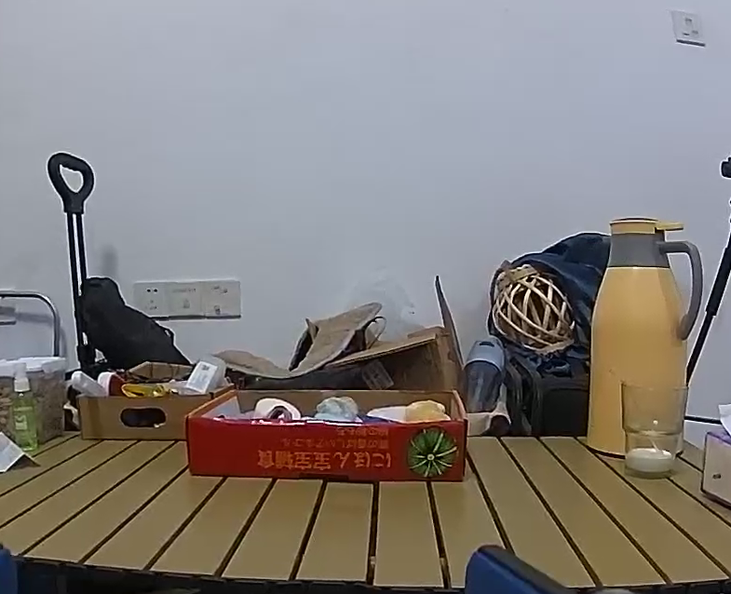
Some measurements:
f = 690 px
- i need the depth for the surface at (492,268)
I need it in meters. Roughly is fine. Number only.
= 1.59
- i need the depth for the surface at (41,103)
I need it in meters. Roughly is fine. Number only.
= 1.62
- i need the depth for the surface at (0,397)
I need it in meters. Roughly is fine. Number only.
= 0.92
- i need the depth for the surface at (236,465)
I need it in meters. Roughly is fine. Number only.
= 0.78
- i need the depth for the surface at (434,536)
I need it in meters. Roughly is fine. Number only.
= 0.59
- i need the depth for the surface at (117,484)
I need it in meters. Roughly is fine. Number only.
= 0.75
